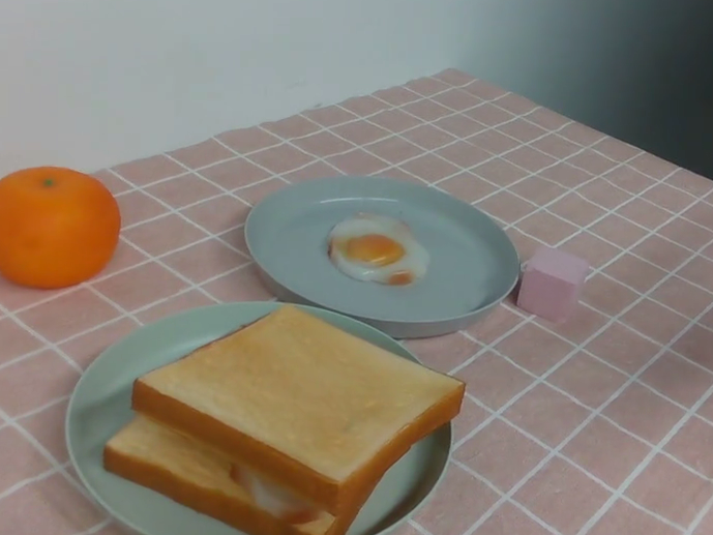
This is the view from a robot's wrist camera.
Pushing it away from the image centre, which direction does the orange @ (50, 215) go: right or left?
Answer: left
Which half of the frame is the better place to drop a tool that must not touch the orange @ (50, 215), left or right?
Answer: right
